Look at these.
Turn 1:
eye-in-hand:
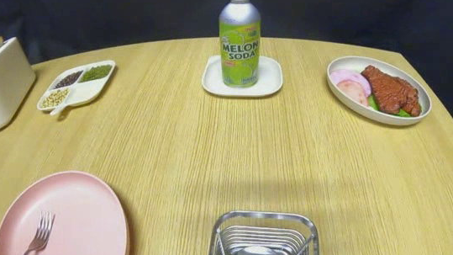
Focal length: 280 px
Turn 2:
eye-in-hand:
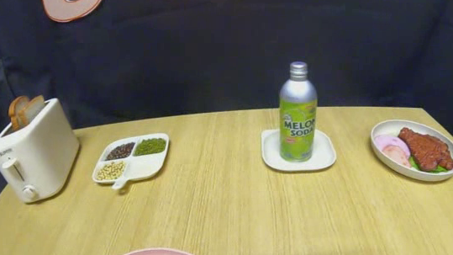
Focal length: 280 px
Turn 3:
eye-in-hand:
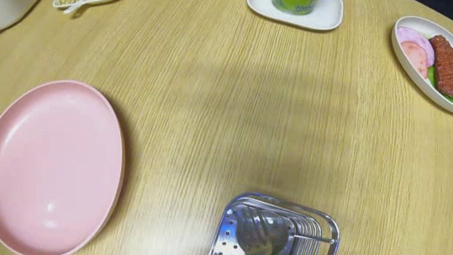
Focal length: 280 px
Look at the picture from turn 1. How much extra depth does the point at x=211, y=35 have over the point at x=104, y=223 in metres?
~0.438 m.
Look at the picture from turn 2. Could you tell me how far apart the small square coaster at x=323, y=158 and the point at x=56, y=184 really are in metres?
~0.530 m.
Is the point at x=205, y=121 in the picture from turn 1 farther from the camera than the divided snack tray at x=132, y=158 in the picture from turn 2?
No.
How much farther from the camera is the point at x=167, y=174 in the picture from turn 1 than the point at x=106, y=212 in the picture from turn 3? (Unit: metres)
0.110 m.
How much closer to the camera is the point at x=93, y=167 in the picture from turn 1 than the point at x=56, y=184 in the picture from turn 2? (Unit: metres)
0.122 m.
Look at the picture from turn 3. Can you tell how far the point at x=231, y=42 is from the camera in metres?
~0.337 m.
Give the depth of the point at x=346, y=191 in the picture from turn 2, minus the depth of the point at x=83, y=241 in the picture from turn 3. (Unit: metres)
0.186 m.
